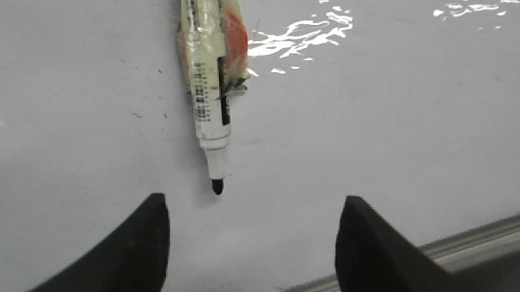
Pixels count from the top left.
[INFO] the black-tipped marker near (217, 182) fingertip range: 64 millimeters
